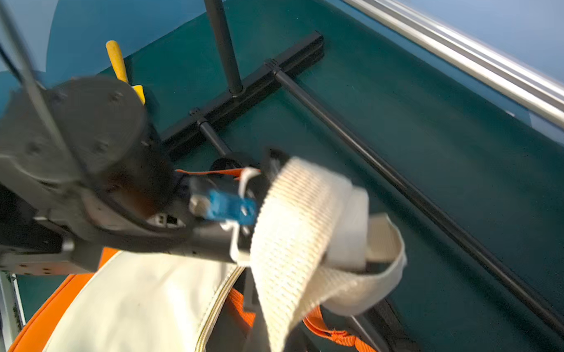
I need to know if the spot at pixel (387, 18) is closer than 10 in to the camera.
No.
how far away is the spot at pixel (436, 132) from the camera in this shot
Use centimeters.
Approximately 45.2 cm.
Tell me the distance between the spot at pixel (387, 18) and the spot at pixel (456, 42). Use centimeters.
Approximately 11.9 cm.
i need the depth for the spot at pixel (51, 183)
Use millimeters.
Approximately 126 mm.
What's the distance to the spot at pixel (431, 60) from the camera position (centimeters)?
Approximately 50.3 cm.
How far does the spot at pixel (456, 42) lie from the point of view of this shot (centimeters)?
Approximately 44.6 cm.
